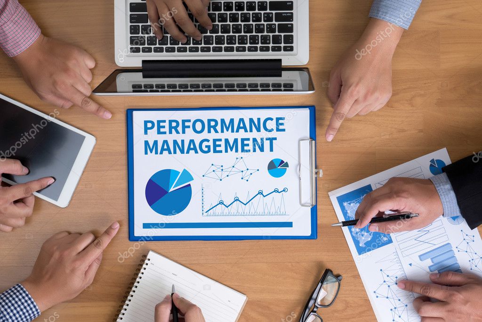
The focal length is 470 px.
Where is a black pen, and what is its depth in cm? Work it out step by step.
Location: (380, 219)
Edges: (332, 225), (417, 214)
Size in pixels = √((417 − 332)² + (225 − 214)²) = 86 px
Real size ≈ 13.7 cm
Distance from the camera = focal length × real size / size in pixels = 470 × 13.7 / 86 = 74.9 cm
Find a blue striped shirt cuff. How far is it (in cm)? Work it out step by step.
Location: (446, 195)
Edges: (438, 174), (454, 216)
Size in pixels = √((454 − 438)² + (216 − 174)²) = 45 px
Real size ≈ 7.1 cm
Distance from the camera = focal length × real size / size in pixels = 470 × 7.1 / 45 = 74.2 cm
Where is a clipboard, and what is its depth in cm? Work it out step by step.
Location: (246, 225)
Edges: (127, 190), (321, 176)
Size in pixels = √((321 − 127)² + (190 − 176)²) = 195 px
Real size ≈ 32.2 cm
Distance from the camera = focal length × real size / size in pixels = 470 × 32.2 / 195 = 77.6 cm
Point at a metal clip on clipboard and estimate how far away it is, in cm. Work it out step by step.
Location: (312, 172)
Edges: (308, 138), (309, 207)
Size in pixels = √((309 − 308)² + (207 − 138)²) = 69 px
Real size ≈ 11.2 cm
Distance from the camera = focal length × real size / size in pixels = 470 × 11.2 / 69 = 76.3 cm
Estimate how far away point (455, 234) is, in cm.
77.0
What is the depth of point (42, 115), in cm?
78.5
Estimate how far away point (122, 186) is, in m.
0.79
